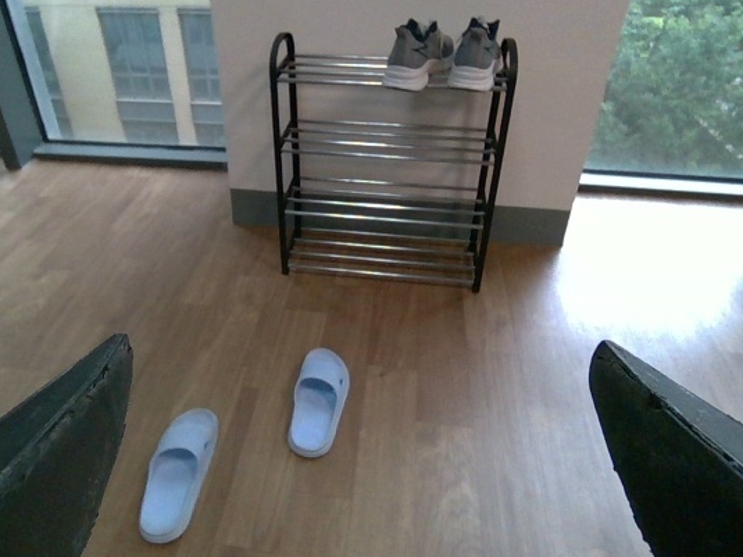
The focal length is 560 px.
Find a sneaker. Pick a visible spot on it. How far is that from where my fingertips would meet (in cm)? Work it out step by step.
Where the fingertips would meet: pixel (360, 354), depth ≈ 10.0 cm
Sneaker: pixel (478, 53), depth ≈ 100.7 cm
Ahead = object depth - fingertip depth = 100.7 - 10.0 = 90.7 cm
Right of the fingertips ≈ 28.7 cm
Down from the fingertips ≈ -34.6 cm
Distance = √(ahead² + right² + down²) = √(90.7² + 28.7² + (-34.6)²) = 101.2 cm
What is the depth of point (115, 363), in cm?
9.2
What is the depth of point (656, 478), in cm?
8.3
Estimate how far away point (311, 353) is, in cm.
101.8
